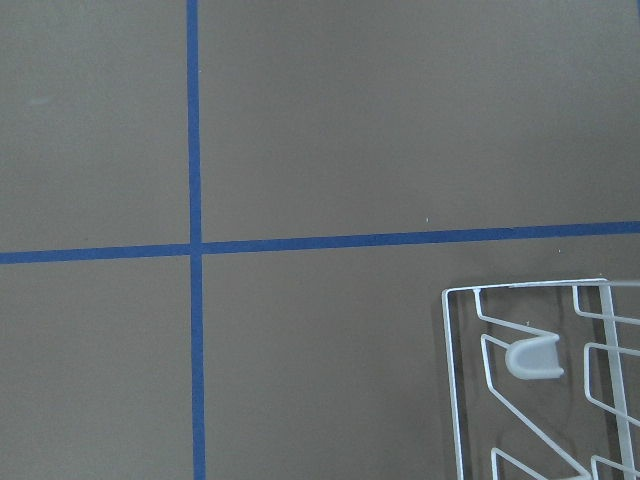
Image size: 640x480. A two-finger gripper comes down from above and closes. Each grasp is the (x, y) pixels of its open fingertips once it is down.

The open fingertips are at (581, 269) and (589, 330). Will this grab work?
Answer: Yes

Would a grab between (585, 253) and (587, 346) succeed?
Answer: No

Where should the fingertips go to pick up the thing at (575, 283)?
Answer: [[584, 272], [586, 326]]

